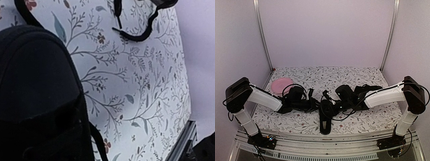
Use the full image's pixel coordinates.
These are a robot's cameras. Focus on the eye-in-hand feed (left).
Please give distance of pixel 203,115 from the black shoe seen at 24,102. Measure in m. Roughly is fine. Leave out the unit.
0.68
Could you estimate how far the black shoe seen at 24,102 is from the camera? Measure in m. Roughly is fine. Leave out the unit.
0.10
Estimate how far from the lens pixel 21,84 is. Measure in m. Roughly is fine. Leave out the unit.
0.10
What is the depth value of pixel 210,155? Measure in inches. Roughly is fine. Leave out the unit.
5
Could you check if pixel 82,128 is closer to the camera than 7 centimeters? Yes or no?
No
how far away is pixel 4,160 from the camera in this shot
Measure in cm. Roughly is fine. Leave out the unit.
10
